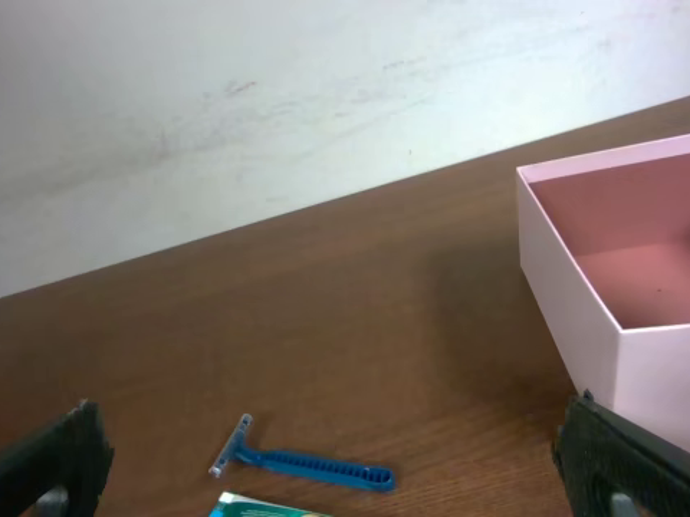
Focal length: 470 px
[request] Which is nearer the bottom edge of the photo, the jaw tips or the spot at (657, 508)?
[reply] the spot at (657, 508)
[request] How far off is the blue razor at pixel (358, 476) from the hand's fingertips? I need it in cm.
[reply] 19.7 centimeters
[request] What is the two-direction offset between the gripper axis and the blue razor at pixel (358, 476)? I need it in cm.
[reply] 1.3 centimeters right, 15.8 centimeters down
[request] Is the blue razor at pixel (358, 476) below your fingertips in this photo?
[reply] yes
